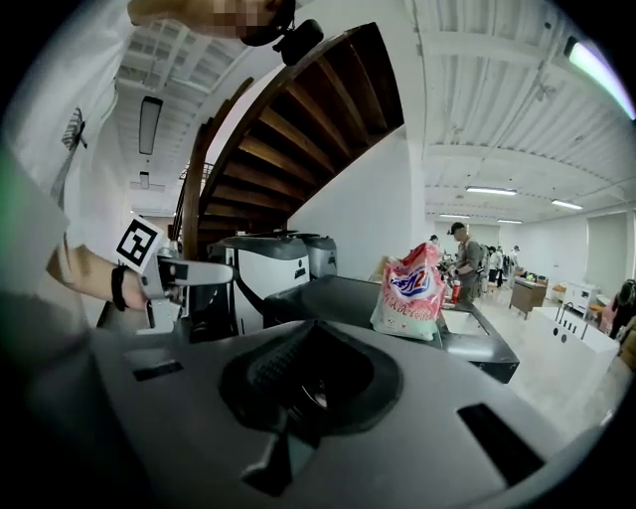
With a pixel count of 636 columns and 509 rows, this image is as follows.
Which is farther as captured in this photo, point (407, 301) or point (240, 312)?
point (240, 312)

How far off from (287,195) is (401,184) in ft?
4.409

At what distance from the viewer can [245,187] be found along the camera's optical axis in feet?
4.800

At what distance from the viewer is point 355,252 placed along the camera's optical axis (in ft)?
5.844

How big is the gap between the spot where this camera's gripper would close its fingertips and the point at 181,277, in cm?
17.2

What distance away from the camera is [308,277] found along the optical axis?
107.3 centimetres

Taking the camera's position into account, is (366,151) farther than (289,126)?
Yes

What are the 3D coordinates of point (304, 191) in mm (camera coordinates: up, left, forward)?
(794, 185, 1971)

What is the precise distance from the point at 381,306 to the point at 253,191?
1.698m

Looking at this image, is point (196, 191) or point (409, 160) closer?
point (196, 191)

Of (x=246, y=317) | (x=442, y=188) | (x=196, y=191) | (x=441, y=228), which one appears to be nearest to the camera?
(x=246, y=317)

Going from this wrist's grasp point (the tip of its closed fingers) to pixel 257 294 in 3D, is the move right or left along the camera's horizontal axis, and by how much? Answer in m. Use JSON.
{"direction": "left", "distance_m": 0.324}

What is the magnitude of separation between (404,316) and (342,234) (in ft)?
5.153

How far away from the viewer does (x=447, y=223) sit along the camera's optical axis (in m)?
3.995

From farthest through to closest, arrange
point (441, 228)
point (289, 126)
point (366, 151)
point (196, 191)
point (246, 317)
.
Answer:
point (441, 228) → point (366, 151) → point (196, 191) → point (289, 126) → point (246, 317)

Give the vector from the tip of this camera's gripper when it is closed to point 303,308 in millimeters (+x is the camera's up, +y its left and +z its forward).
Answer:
(-152, 42, 380)

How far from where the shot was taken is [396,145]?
141.1cm

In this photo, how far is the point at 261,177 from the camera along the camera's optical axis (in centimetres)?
137.8

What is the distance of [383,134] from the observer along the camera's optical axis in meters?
1.373

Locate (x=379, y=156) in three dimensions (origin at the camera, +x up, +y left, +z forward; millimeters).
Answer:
(1085, -718, 1514)

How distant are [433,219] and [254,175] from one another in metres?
5.344

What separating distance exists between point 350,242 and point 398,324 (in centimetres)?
151.9

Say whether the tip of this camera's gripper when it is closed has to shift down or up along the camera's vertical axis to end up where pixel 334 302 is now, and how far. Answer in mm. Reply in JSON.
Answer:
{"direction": "down", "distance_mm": 153}

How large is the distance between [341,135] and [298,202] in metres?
1.029

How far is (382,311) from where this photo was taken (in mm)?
366

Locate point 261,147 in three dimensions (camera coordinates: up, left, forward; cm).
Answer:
(86.0, 47.7, 107.8)

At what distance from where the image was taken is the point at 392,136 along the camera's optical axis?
1406 mm
